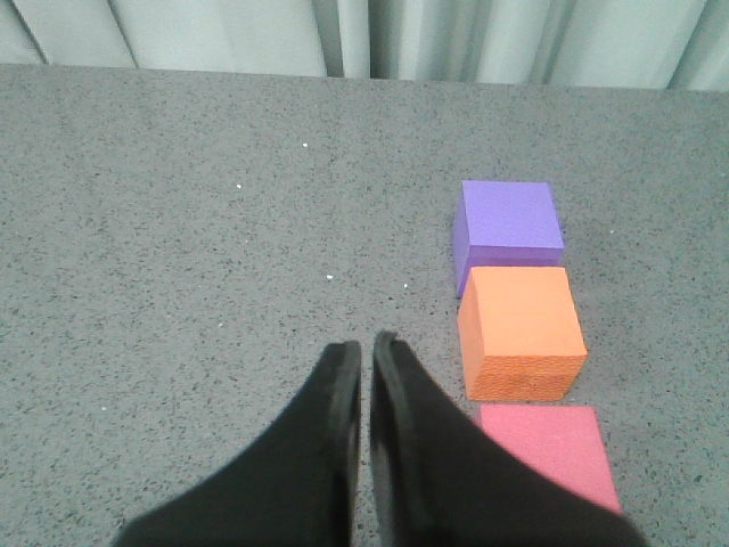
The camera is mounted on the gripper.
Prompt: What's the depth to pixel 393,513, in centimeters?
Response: Roughly 8.1 cm from the viewpoint.

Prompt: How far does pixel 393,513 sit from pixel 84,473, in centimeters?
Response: Best guess: 30.8 cm.

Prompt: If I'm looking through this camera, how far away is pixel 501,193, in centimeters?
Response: Depth: 39.4 cm.

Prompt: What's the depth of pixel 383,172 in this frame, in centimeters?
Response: The camera is 49.3 cm from pixel 383,172.

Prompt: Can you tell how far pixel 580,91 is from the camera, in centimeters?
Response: 57.5 cm.

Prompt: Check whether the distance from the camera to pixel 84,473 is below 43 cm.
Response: Yes.

